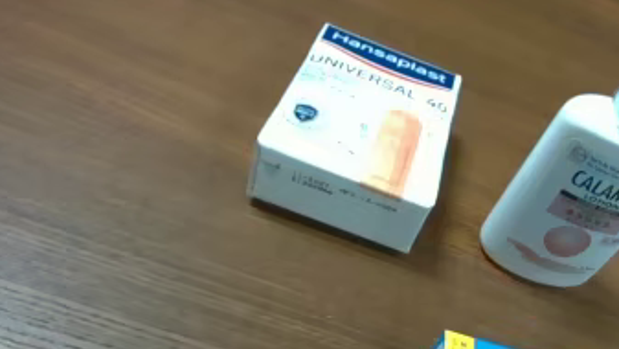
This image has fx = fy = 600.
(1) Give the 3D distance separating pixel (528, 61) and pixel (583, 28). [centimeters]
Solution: 10.3 cm
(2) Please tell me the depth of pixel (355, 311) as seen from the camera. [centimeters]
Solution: 25.3 cm
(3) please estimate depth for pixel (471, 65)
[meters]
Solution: 0.410 m
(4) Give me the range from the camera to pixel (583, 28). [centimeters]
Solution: 49.2 cm
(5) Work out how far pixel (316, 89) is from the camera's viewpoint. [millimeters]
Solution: 288 mm
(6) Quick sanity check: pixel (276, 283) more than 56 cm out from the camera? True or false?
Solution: false
